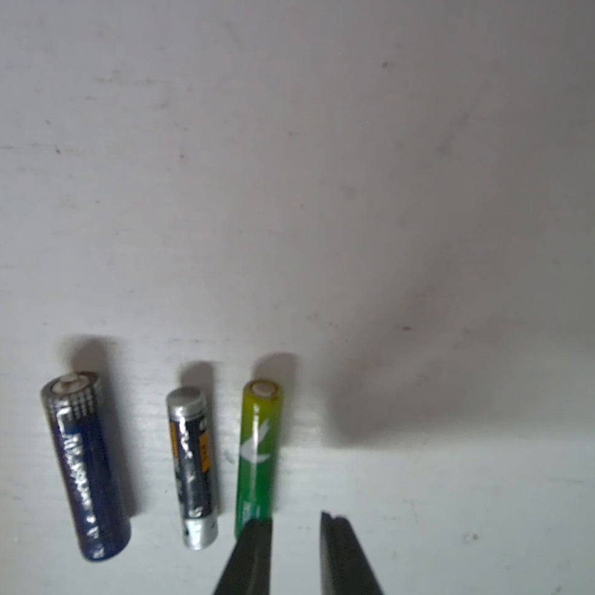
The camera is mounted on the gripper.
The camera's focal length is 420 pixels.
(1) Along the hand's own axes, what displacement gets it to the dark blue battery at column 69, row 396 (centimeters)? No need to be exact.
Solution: Left by 5cm, up by 3cm, forward by 1cm.
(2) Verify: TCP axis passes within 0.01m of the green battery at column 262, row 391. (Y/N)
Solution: N.
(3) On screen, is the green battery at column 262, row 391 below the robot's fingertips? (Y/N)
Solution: N.
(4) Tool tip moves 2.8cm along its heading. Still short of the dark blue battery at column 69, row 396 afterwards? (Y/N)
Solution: N.
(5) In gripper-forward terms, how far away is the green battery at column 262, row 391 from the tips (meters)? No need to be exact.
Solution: About 0.02m.
